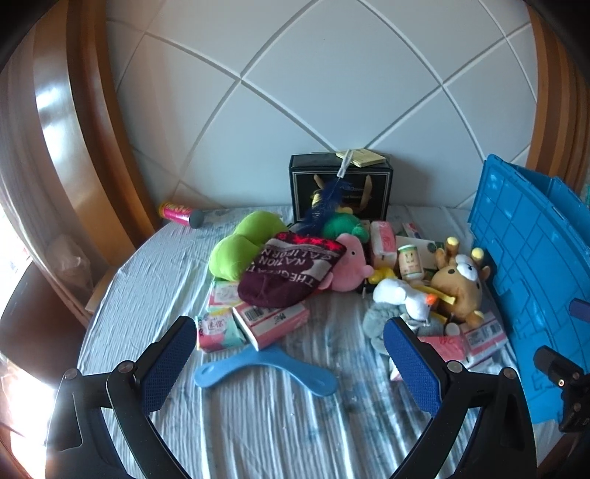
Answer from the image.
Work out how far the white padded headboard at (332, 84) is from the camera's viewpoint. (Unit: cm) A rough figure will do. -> Close to 50 cm.
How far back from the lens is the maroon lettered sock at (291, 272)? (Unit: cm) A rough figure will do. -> That's 41 cm.
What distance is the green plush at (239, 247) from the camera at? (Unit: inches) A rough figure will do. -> I'd say 19 in.
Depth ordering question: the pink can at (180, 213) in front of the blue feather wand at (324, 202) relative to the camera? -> no
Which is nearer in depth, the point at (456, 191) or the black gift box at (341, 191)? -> the black gift box at (341, 191)
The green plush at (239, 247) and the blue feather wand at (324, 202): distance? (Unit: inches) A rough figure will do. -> Straight line: 9 in.
